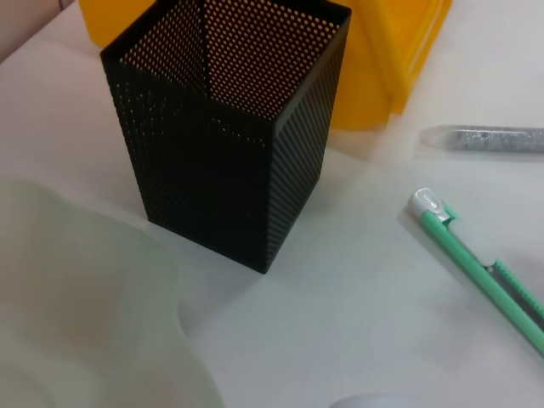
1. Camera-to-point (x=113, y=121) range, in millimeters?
321 mm
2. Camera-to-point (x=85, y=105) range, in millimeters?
327 mm
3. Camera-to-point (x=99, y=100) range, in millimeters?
330 mm
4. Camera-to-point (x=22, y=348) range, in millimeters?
233 mm
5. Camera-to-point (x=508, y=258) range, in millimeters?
274 mm
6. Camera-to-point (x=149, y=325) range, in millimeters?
199 mm
